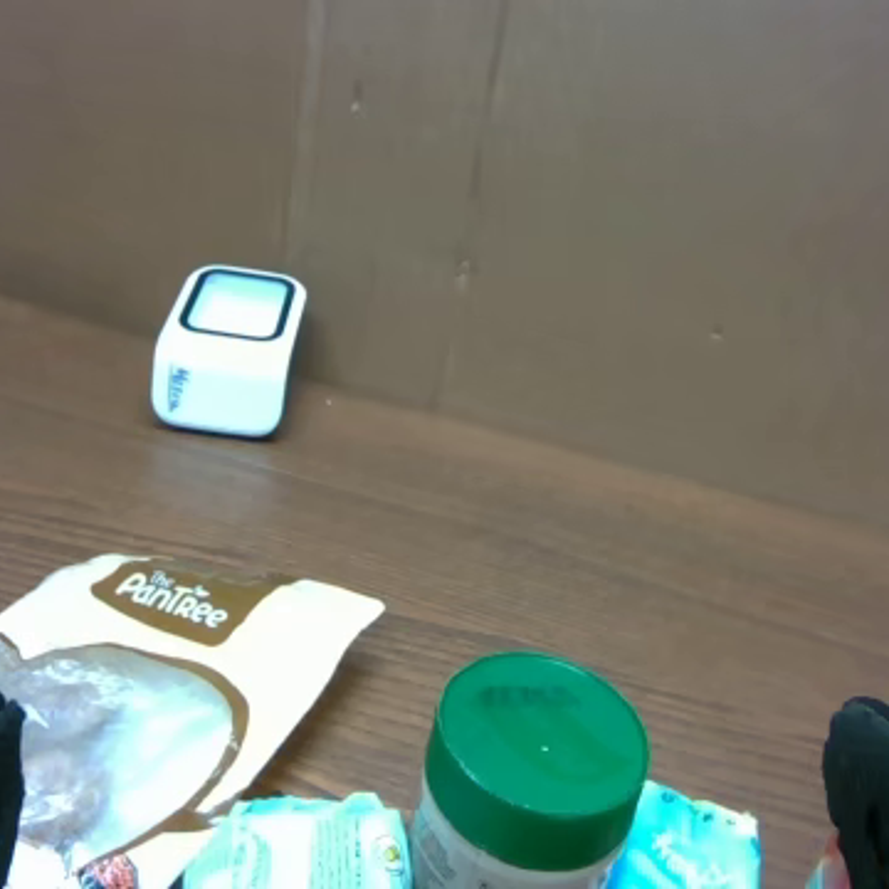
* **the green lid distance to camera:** 0.23 metres
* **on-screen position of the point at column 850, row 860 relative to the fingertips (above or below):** Below
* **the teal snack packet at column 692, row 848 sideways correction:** Right: 0.09 metres
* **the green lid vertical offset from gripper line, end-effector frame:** Down: 0.11 metres
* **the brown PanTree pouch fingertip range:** 0.25 metres
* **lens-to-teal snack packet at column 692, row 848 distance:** 0.28 metres
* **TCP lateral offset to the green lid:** Right: 0.03 metres
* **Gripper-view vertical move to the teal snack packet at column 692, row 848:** Down
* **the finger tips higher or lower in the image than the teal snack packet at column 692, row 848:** Higher
